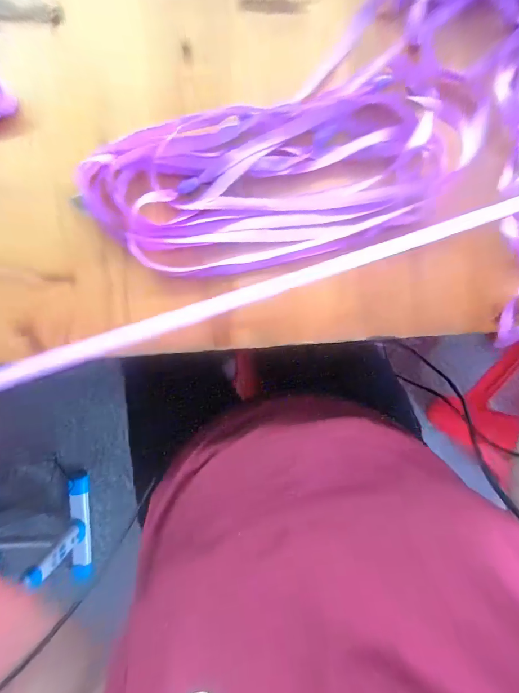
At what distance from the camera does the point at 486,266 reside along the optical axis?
245 millimetres

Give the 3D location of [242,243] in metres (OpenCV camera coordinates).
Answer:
(-0.013, -0.081, 0.249)

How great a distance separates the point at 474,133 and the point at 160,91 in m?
0.246

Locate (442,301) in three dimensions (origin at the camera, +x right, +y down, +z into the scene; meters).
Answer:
(0.146, -0.036, 0.253)

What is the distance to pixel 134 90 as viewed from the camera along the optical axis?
0.247 m

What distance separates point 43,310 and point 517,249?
36.9 centimetres

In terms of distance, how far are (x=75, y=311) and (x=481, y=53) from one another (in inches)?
14.59

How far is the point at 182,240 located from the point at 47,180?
11.4 cm

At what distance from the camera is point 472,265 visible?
9.72 inches

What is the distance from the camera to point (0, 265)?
0.243 m

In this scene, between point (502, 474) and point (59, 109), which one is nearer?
point (59, 109)

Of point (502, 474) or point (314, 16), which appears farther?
point (502, 474)

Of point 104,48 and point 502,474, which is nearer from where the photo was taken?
point 104,48

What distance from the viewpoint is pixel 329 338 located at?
0.255 meters

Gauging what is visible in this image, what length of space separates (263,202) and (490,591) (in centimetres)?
27.8

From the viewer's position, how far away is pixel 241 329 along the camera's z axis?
0.252 metres

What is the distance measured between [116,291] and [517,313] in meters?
0.324

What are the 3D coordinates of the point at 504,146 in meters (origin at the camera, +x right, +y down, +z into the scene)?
(0.190, -0.155, 0.245)

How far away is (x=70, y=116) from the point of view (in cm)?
24.5

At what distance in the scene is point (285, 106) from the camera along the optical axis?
241 millimetres

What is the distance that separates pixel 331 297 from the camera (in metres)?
0.251
